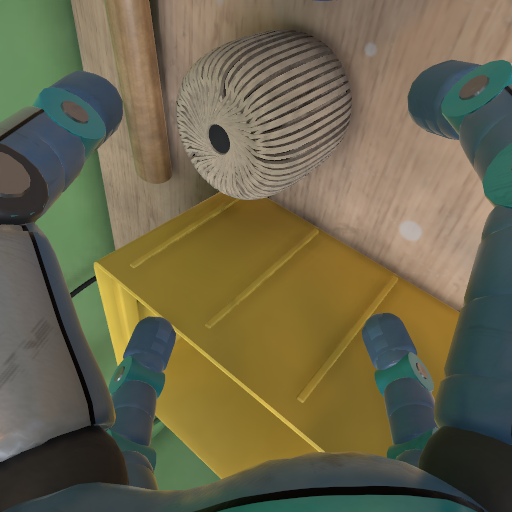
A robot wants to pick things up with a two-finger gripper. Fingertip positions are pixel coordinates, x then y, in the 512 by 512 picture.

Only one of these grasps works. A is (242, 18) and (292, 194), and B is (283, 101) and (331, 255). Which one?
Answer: A

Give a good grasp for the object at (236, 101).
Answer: [[224, 25], [300, 196]]

